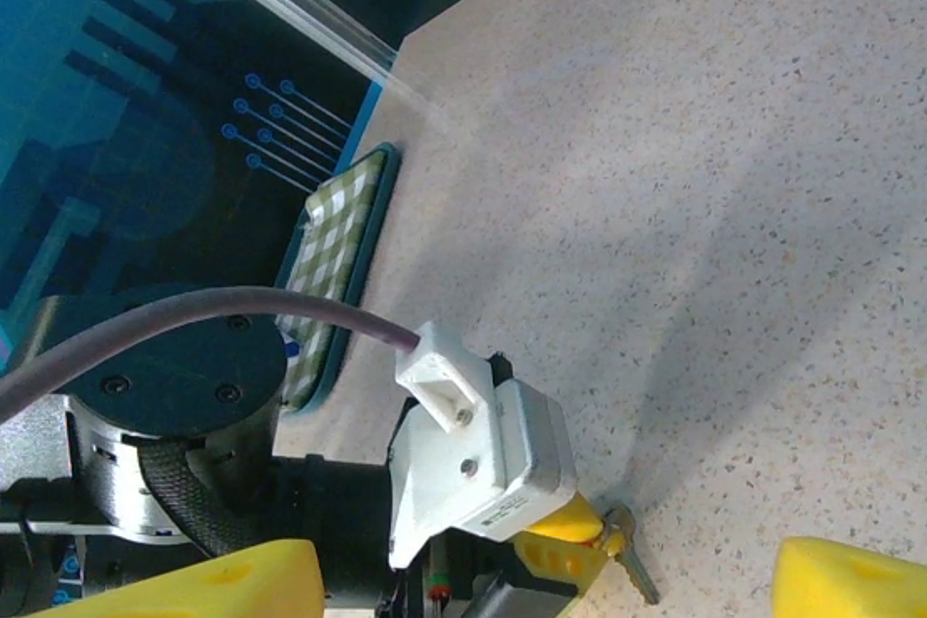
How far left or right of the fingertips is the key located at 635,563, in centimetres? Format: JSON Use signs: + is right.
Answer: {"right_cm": 4.3}
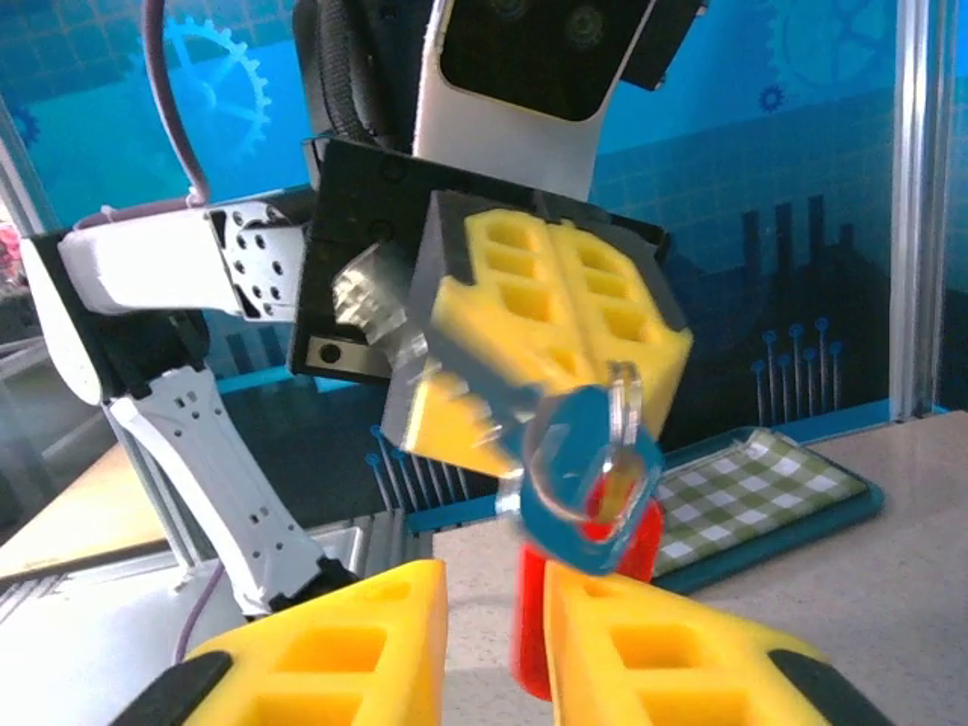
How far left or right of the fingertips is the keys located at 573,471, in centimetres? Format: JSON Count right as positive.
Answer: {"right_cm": 1.1}
